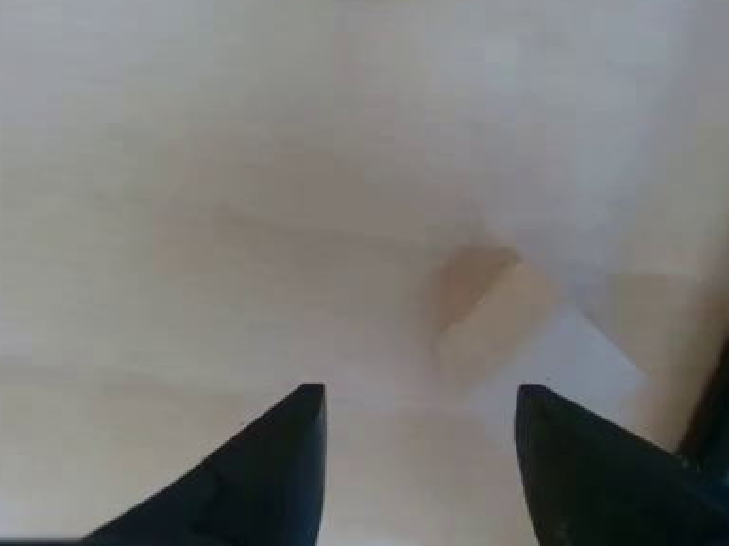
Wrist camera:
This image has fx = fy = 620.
gripper move toward the tan block at <497, 301>	Right: 0.020 meters, up: 0.009 meters, forward: 0.037 meters.
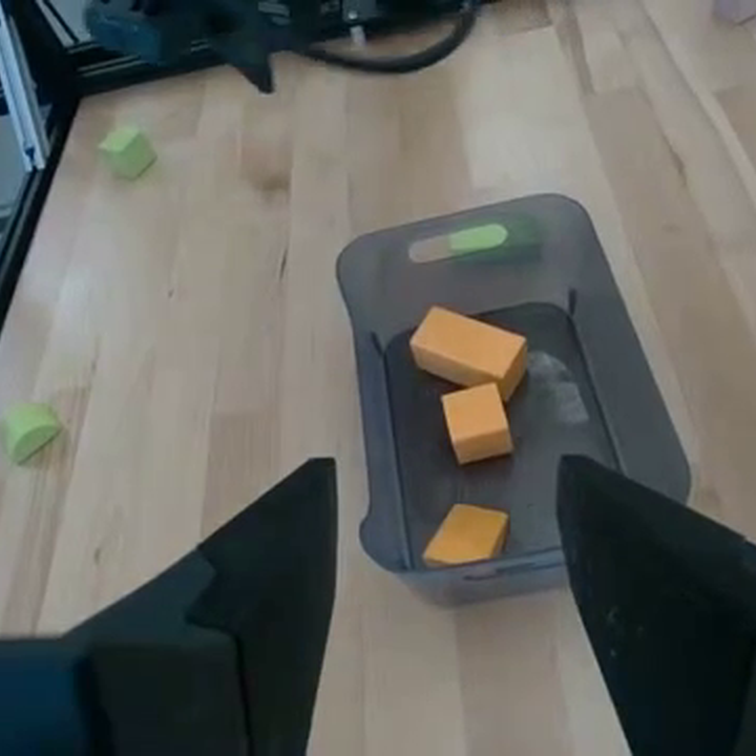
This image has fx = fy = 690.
gripper move toward the orange block at <469, 538>	Right: 0.028 meters, down: 0.137 meters, forward: 0.193 meters.
